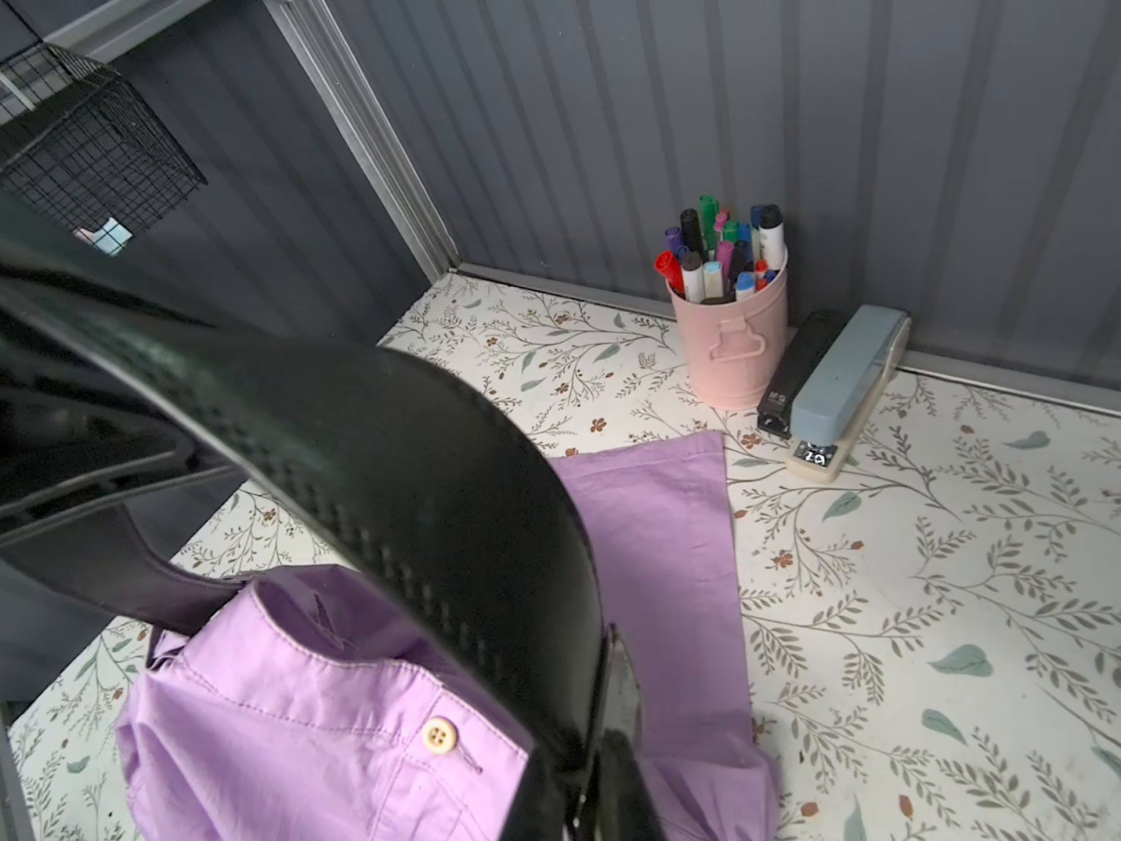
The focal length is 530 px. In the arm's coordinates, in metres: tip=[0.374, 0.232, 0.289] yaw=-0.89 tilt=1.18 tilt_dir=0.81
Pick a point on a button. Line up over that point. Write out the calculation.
Button: pixel (440, 736)
Spot straight below the gripper: (591, 761)
Error right in the image ≈ -0.106 m
Error up in the image ≈ 0.041 m
Image right, in the arm's axes = (cos(yaw), sin(yaw)) = (cos(-0.89), sin(-0.89)) = (0.629, -0.777)
Image up, in the arm's axes = (-sin(yaw), cos(yaw)) = (0.777, 0.629)
Move = error right × image right + error up × image up = -0.106 × (0.629, -0.777) + 0.041 × (0.777, 0.629) = (-0.035, 0.108) m
Target = tip + move = (0.374, 0.232) + (-0.035, 0.108) = (0.339, 0.340) m
Length of the move = √((-0.035)² + 0.108²) = 0.114 m
Lined up before the move (within 0.02 m)? 0.114 ≥ 0.02, so no
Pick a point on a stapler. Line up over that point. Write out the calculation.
Stapler: pixel (842, 367)
Spot straight below the gripper: (591, 761)
Error right in the image ≈ 0.134 m
Error up in the image ≈ 0.283 m
Image right, in the arm's axes = (cos(yaw), sin(yaw)) = (cos(-0.89), sin(-0.89)) = (0.629, -0.777)
Image up, in the arm's axes = (-sin(yaw), cos(yaw)) = (0.777, 0.629)
Move = error right × image right + error up × image up = 0.134 × (0.629, -0.777) + 0.283 × (0.777, 0.629) = (0.304, 0.074) m
Target = tip + move = (0.374, 0.232) + (0.304, 0.074) = (0.678, 0.306) m
Length of the move = √(0.304² + 0.074²) = 0.313 m
Lined up before the move (within 0.02 m)? 0.313 ≥ 0.02, so no
